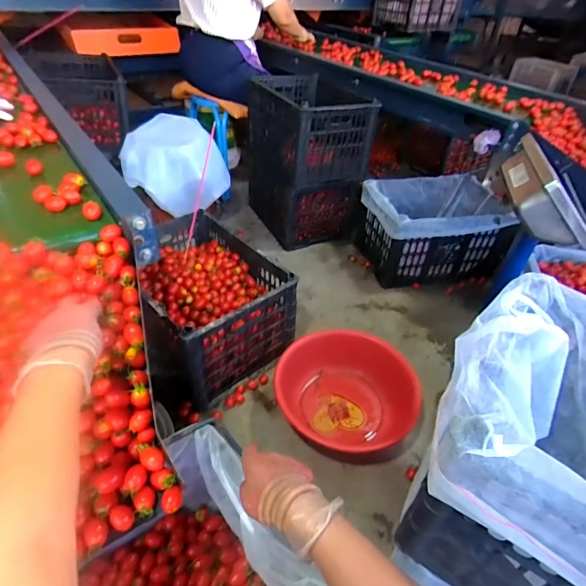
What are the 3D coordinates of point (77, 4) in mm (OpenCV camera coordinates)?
(-944, -1265, 1713)

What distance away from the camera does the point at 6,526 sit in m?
0.271

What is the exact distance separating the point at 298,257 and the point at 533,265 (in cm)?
85.0

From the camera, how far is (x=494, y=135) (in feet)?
3.813

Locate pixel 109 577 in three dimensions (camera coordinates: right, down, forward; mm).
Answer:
(-292, 453, 621)

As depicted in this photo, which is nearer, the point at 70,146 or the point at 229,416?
the point at 70,146

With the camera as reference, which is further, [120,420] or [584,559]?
[120,420]

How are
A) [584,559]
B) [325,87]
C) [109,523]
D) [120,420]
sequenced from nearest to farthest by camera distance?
[584,559] < [109,523] < [120,420] < [325,87]

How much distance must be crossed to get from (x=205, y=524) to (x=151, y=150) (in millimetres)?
1257

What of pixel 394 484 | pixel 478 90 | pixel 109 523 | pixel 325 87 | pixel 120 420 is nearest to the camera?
pixel 109 523

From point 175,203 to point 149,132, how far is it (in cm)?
28.6

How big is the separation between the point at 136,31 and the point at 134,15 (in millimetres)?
78

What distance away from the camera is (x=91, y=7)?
174.7cm

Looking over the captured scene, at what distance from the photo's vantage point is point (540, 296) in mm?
554

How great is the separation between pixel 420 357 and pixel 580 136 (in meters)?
0.881

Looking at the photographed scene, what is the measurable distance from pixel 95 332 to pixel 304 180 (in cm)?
107.4

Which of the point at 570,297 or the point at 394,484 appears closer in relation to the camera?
the point at 570,297

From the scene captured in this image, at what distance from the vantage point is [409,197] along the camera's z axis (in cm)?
157.7

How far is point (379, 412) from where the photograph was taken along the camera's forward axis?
1.040 meters

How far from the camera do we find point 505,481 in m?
0.360

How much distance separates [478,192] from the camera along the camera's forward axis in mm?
1482

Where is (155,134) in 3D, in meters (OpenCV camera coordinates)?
(-0.526, -0.607, 1.495)

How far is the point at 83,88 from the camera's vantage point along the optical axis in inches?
58.76
